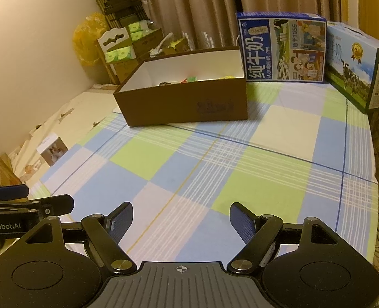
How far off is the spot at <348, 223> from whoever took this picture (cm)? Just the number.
25.7
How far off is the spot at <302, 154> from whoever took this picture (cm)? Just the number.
38.5
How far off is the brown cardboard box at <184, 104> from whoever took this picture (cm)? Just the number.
49.5
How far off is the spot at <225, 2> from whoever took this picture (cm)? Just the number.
127.7
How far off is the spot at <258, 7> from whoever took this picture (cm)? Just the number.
120.8
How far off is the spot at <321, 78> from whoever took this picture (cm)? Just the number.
54.4
